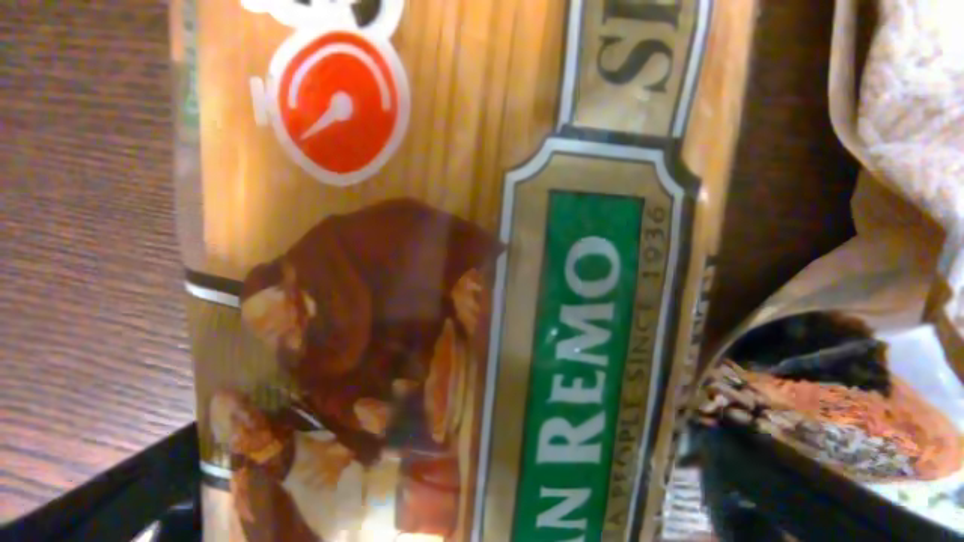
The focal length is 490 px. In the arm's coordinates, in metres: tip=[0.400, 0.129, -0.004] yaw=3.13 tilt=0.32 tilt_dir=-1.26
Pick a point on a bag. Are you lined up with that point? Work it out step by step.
Bag: pixel (457, 157)
Spot straight below the gripper: (475, 444)
Offset right in the image ≈ 0.000 m
Offset up in the image ≈ 0.052 m
Image right, in the arm's axes = (cos(yaw), sin(yaw)) = (cos(3.13), sin(3.13)) = (-1.000, 0.012)
Image up, in the arm's axes = (-sin(yaw), cos(yaw)) = (-0.012, -1.000)
Move = offset right · image right + offset up · image up = 0.000 · (-1.000, 0.012) + 0.052 · (-0.012, -1.000) = (-0.001, -0.052) m
Goal = tip + move = (0.400, 0.129) + (-0.001, -0.052) = (0.399, 0.077) m
Length of the move = √((-0.001)² + (-0.052)²) = 0.052 m
Lined up (within 0.02 m)? 0.052 ≥ 0.02, so no
